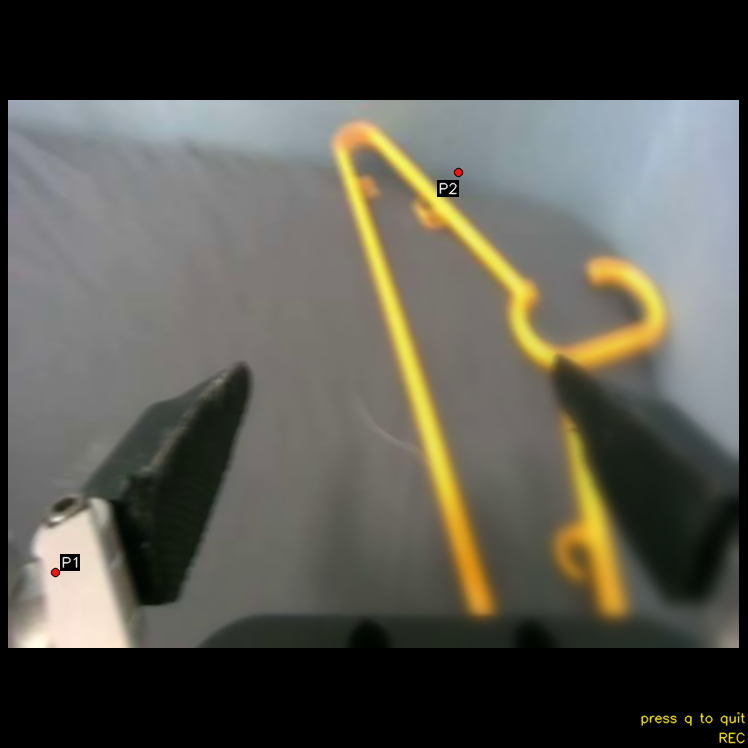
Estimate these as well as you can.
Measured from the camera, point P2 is 37 centimeters away.
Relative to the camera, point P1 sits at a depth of 6 centimeters.
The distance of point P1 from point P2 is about 38 centimeters.
